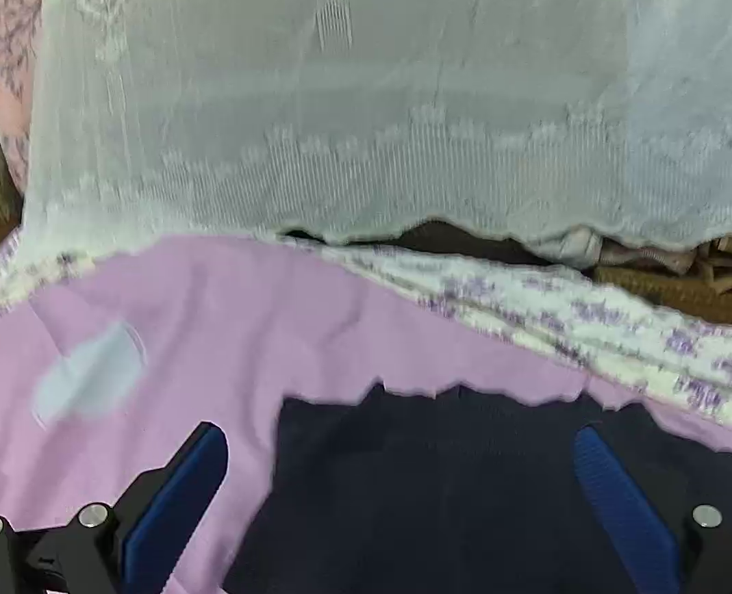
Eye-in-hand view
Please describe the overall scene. Several fabrics are laid out beneath a pale, sheer curtain with a scalloped lower edge. A dark piece of fabric rests on a lilac cloth, beside white material with a floral print. Two gripper fingers with blue pads extend in from the lower left and lower right.
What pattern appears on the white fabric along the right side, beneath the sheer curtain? Purple floral print
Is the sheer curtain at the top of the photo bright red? No, the sheer curtain is a pale, whitish colour.
What's the z-distance of pixel column 456, row 148 from the camera? Round it. Write numbers in words. Fifty-six centimetres.
